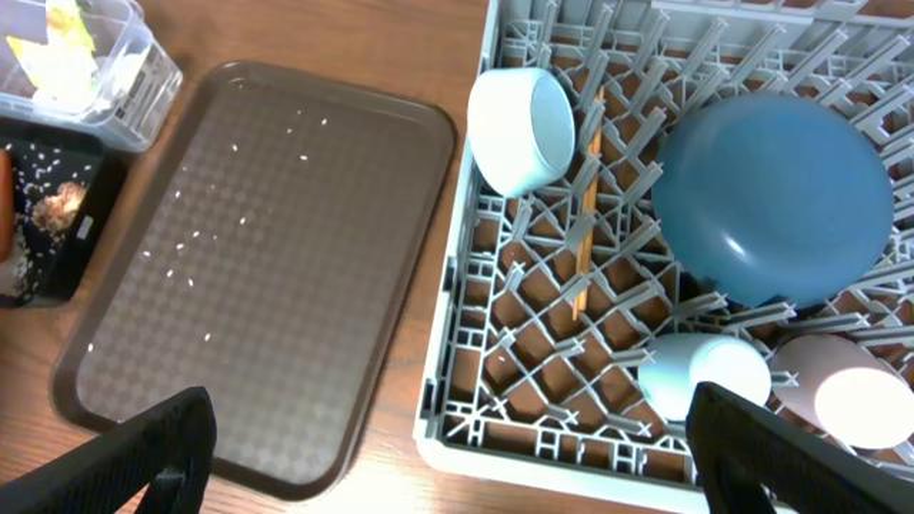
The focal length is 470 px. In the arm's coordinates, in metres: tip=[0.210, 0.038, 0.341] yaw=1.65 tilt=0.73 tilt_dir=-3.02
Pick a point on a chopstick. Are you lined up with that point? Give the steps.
Chopstick: pixel (589, 202)
Spot straight below the gripper: (467, 406)
Offset right in the picture ≈ 0.119 m
Offset up in the picture ≈ 0.191 m
Picture right, in the arm's axes = (cos(yaw), sin(yaw)) = (cos(1.65), sin(1.65)) = (-0.079, 0.997)
Picture up, in the arm's axes = (-sin(yaw), cos(yaw)) = (-0.997, -0.079)
Move = offset right * picture right + offset up * picture up = 0.119 * (-0.079, 0.997) + 0.191 * (-0.997, -0.079) = (-0.200, 0.104) m
New position = tip + move = (0.210, 0.038) + (-0.200, 0.104) = (0.010, 0.142) m
Distance to move = sqrt((-0.200)^2 + 0.104^2) = 0.225 m
Lined up (within 0.02 m)? 0.225 >= 0.02, so no
